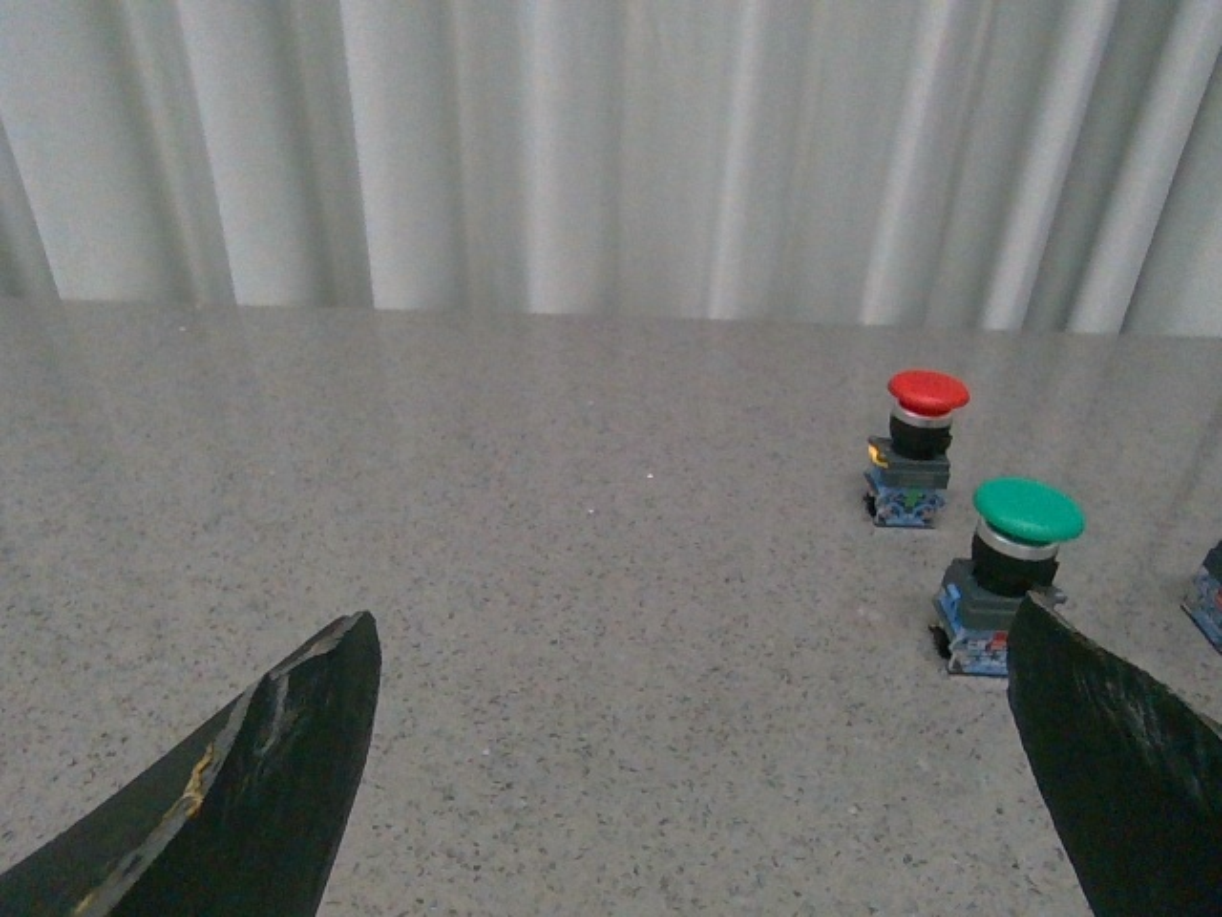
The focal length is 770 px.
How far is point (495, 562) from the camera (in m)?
0.36
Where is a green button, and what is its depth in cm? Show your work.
Position in the image: (1028, 511)
Edge pixels: (978, 511), (1079, 511)
Span in the image = 1079 - 978 = 101 px
Real span ≈ 3.5 cm
Depth = focal length × real span / span in the image = 770 × 3.5 / 101 = 26.7 cm
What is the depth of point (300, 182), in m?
0.66
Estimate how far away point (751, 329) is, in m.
0.67
